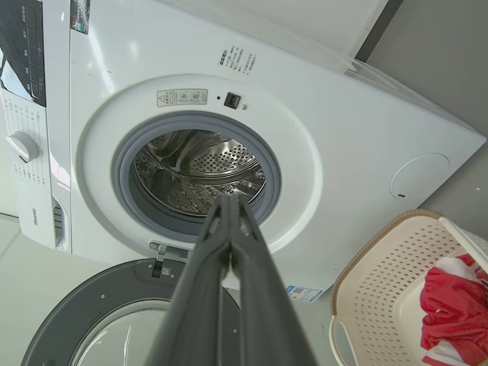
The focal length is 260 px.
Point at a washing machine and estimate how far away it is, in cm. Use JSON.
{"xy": [171, 109], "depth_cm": 43.7}
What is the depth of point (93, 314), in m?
0.540
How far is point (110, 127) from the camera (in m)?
0.453
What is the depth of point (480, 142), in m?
0.456
